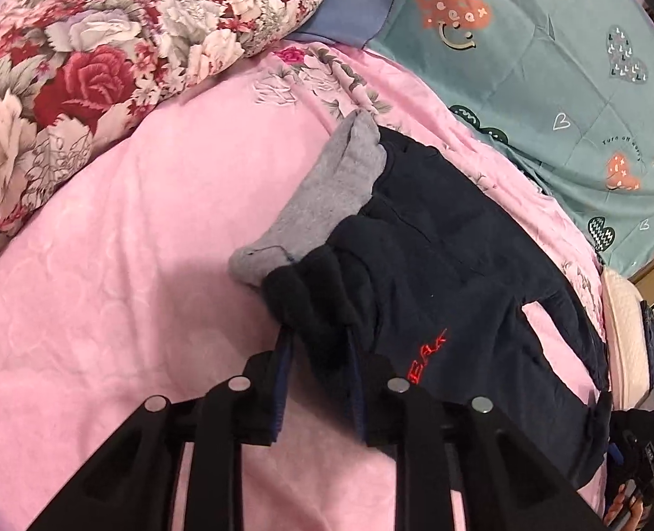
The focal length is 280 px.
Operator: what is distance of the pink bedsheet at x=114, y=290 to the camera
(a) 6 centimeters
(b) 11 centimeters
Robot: b
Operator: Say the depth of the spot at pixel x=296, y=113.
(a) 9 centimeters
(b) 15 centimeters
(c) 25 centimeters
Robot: c
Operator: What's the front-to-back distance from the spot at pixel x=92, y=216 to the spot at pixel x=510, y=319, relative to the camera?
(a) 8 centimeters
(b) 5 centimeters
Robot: a
